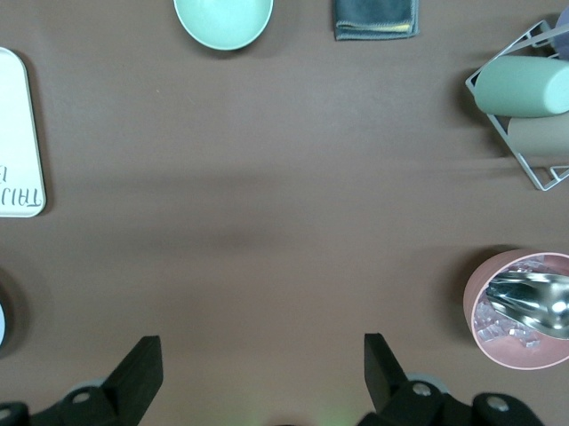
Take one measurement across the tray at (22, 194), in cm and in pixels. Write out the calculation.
Actual span ≈ 24.9 cm
Opposite edges: (22, 62), (22, 216)
Span in the image = 216 − 62 = 154 px
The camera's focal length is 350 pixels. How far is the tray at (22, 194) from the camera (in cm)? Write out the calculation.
Depth = focal length × actual span ÷ span in the image = 350 × 24.9 ÷ 154 = 56.6 cm
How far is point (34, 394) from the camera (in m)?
0.67
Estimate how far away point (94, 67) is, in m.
0.53
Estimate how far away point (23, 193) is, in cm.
57.8
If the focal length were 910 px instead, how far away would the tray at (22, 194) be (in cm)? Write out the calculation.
Depth = focal length × actual span ÷ span in the image = 910 × 24.9 ÷ 154 = 147.1 cm
